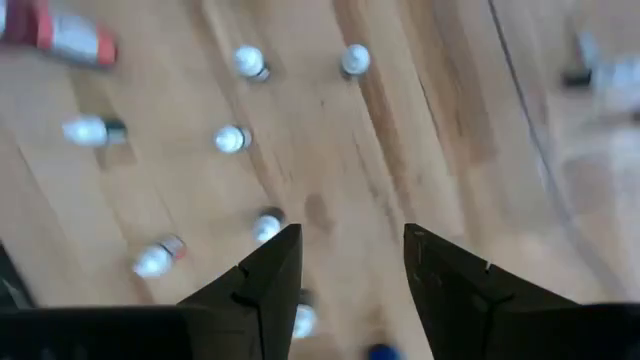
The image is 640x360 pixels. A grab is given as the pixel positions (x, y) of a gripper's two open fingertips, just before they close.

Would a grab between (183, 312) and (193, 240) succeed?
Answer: No

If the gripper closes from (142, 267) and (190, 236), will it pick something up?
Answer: Yes

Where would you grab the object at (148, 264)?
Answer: [[160, 288], [171, 214]]

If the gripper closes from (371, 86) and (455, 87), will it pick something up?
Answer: No

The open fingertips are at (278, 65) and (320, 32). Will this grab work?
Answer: No

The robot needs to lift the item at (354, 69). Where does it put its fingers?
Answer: [[328, 54], [376, 78]]

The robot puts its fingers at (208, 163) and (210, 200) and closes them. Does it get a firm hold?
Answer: No

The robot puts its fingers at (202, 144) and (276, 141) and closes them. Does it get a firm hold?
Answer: Yes

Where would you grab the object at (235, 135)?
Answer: [[211, 144], [266, 130]]

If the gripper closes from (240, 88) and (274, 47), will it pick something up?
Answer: Yes

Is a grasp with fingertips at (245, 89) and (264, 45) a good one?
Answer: Yes

